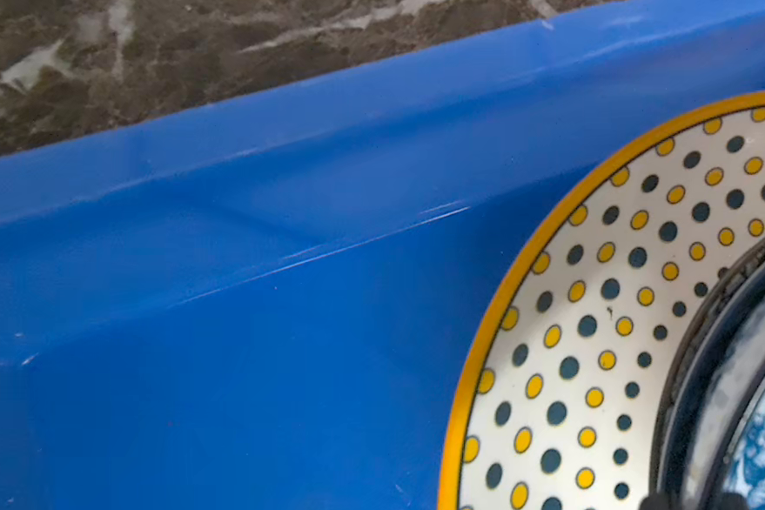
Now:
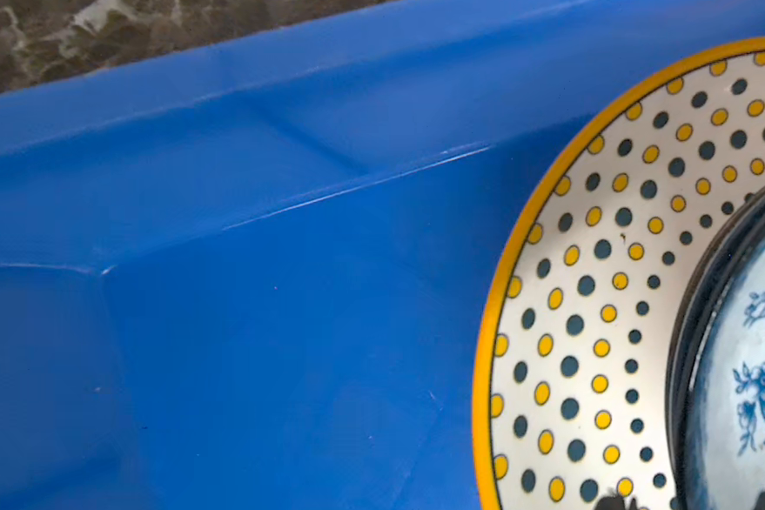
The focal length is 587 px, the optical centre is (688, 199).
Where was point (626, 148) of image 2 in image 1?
[612, 216]
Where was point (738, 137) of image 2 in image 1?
[734, 197]
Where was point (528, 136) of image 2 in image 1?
[506, 195]
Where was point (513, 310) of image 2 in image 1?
[484, 406]
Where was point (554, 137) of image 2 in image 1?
[536, 198]
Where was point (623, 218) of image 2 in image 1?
[610, 291]
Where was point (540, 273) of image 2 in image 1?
[516, 361]
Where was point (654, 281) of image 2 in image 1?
[645, 359]
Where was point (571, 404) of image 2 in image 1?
[553, 504]
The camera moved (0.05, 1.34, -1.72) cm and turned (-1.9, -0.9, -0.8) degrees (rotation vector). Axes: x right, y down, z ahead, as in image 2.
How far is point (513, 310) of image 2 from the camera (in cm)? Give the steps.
Match in image 1: (484, 406)
Lens distortion: small, but non-square pixels can throw off triangulation
Depth by eye ≈ 16.5 cm
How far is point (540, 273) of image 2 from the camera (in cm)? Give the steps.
Match in image 1: (516, 361)
Lens distortion: small, but non-square pixels can throw off triangulation
Depth by eye ≈ 17.3 cm
